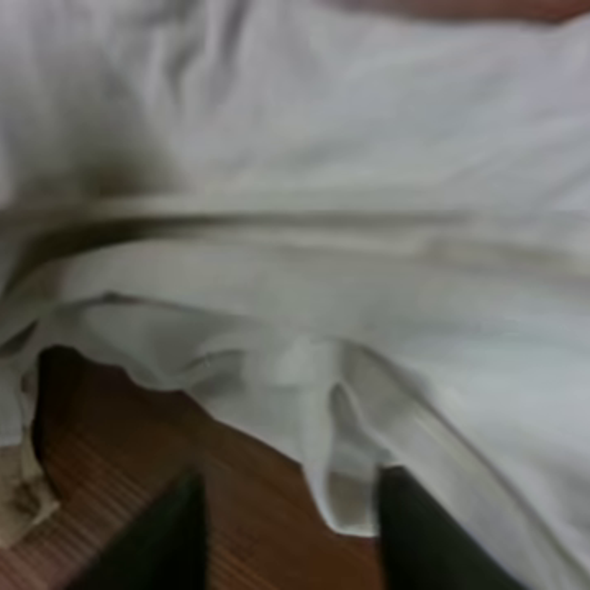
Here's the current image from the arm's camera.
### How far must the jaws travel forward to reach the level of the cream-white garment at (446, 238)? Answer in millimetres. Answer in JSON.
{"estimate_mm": 55}

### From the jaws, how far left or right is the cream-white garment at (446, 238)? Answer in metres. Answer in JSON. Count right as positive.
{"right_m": 0.035}

